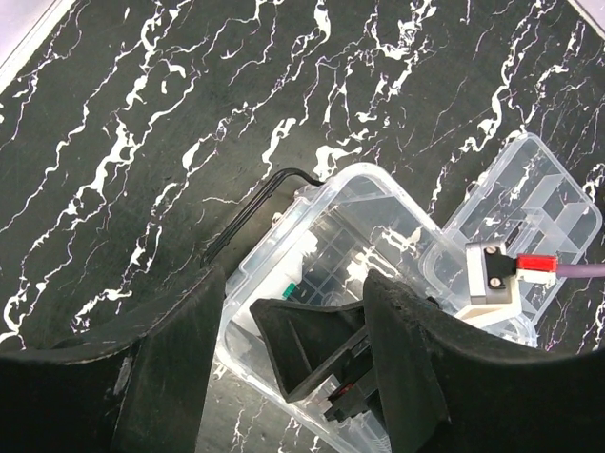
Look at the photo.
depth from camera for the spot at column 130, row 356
It's about 6.8 centimetres away.
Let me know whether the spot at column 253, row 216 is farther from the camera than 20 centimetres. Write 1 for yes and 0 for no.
1
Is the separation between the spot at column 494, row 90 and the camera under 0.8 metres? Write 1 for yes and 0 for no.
1
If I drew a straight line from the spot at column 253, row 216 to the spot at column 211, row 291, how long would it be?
It comes to 22.6 centimetres.
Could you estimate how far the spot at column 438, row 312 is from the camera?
9.8 centimetres.
